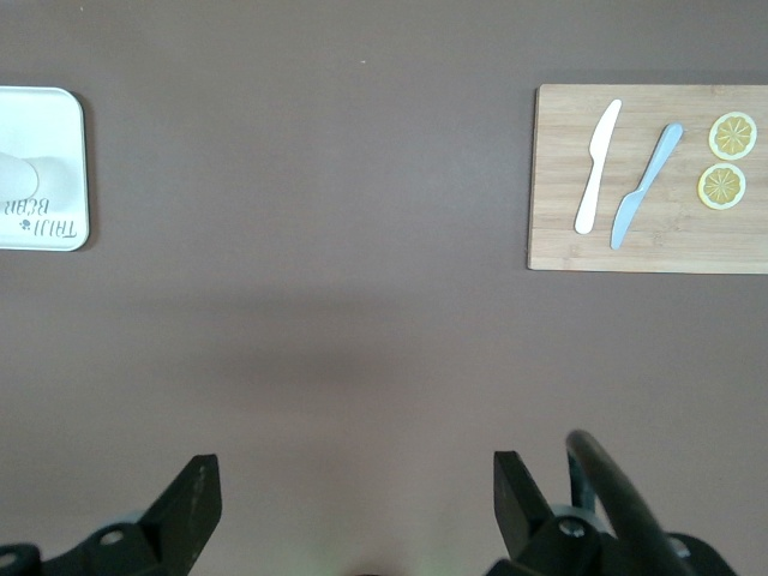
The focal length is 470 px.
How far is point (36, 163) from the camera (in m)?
0.64
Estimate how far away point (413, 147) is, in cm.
61.8
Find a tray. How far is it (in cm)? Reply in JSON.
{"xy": [60, 119], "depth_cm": 63.2}
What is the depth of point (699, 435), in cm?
65.2
